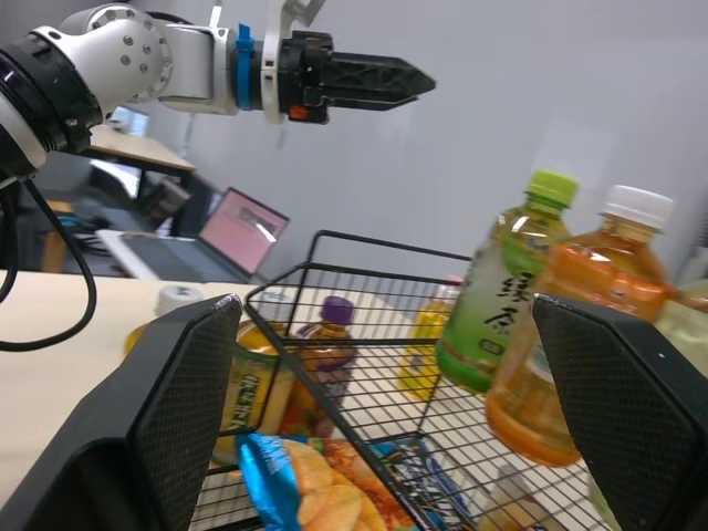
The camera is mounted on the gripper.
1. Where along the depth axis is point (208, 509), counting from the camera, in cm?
around 31.7 cm
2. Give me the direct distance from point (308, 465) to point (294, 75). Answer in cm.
around 27.3 cm
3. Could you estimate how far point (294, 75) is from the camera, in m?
around 0.319 m
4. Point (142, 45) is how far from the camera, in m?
around 0.283 m
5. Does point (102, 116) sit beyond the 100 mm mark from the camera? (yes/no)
yes
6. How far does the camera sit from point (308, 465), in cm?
around 27.8 cm
